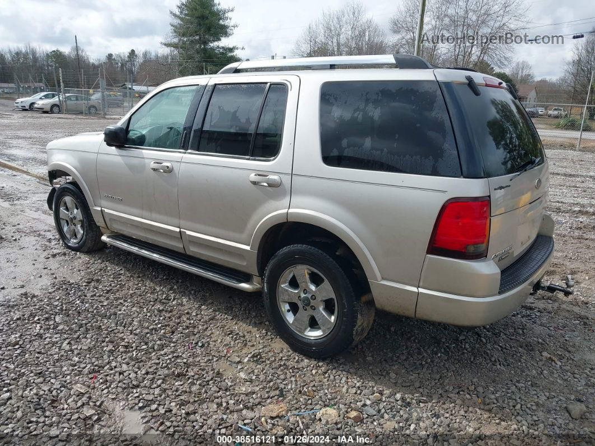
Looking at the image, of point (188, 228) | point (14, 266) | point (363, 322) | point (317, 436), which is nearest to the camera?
point (317, 436)

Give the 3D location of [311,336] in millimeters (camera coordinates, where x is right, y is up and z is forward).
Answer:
(103, -820, 3207)

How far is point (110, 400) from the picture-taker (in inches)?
110

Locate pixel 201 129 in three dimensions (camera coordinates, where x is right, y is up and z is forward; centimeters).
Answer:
(-82, 80, 379)

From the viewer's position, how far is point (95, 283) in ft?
14.4

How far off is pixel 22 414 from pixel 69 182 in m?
3.09

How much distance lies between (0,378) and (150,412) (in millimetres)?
1105

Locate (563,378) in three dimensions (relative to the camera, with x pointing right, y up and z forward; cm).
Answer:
(183, -107, 306)

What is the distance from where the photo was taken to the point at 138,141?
14.0 ft

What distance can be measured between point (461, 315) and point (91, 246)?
4.11 m

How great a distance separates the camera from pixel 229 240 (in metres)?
3.58

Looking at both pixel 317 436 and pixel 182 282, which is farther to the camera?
pixel 182 282

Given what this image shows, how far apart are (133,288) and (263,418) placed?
2218 millimetres

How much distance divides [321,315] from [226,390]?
2.65 feet

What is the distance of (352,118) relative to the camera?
2.95 m

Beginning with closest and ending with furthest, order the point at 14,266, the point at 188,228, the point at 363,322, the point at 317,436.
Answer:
the point at 317,436 < the point at 363,322 < the point at 188,228 < the point at 14,266

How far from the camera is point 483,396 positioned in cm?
287

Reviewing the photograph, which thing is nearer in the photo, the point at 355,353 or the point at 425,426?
the point at 425,426

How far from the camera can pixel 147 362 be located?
10.4ft

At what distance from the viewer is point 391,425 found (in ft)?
8.64

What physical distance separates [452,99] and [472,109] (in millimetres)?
172

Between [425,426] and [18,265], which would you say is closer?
[425,426]

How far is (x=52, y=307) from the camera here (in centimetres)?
389
